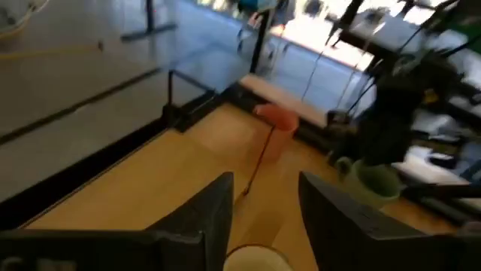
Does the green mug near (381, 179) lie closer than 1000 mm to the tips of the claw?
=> Yes.
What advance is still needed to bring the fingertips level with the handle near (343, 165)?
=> 362 mm.
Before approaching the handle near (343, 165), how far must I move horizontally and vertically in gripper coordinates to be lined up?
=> 199 mm to the right, then 172 mm down.
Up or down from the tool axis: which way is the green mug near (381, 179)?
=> Down.
